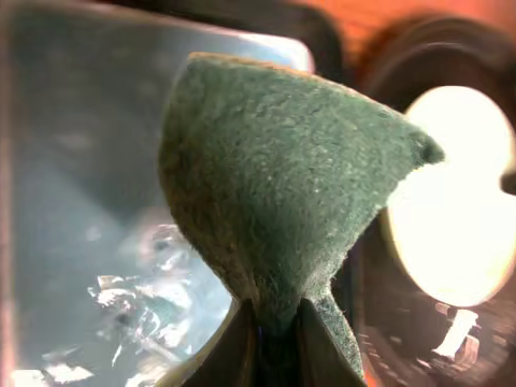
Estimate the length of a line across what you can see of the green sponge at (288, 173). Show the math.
Physical size ≈ 5.9 cm
Edges: (242, 299), (324, 80)
Apparent size = √((324 - 242)² + (299 - 80)²) = 234 px
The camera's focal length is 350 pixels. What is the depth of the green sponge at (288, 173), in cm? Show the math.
Depth = focal length × physical size / apparent size = 350 × 5.9 / 234 = 8.8 cm
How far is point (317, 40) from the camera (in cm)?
22.3
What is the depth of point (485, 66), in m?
0.353
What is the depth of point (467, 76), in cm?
34.0
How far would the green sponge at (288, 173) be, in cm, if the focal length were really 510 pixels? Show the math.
Depth = focal length × physical size / apparent size = 510 × 5.9 / 234 = 12.9 cm
